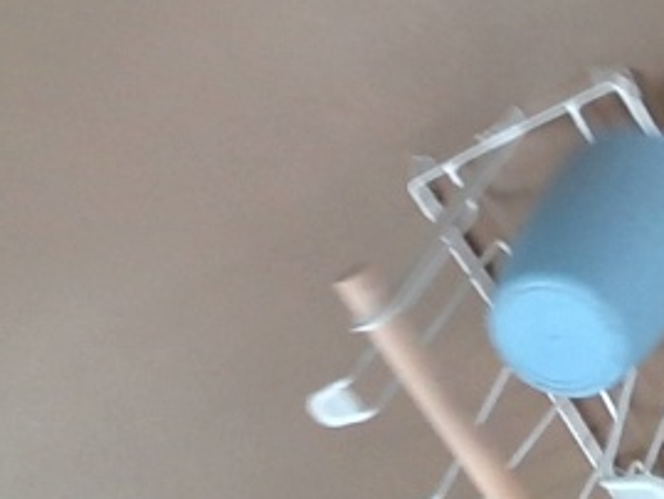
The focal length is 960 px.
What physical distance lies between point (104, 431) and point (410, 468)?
265 mm

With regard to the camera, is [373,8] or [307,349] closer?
[373,8]

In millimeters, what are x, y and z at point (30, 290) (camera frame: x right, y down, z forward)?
(-218, 29, 728)

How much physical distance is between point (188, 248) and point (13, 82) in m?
0.152

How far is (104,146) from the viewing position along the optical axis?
0.622m

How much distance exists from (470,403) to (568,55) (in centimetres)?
23.6

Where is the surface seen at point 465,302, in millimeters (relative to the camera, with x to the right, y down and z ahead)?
(78, 31, 551)

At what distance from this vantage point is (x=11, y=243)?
711mm

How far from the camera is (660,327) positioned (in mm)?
335

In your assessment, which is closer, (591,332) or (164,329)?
(591,332)

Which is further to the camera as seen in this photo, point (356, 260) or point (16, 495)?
point (16, 495)

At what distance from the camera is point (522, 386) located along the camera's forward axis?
22.07 inches

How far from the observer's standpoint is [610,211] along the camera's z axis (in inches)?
13.62

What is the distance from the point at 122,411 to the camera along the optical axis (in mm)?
750

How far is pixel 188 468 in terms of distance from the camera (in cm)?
74.8

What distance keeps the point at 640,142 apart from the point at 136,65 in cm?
31.5

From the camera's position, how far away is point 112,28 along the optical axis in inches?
22.54
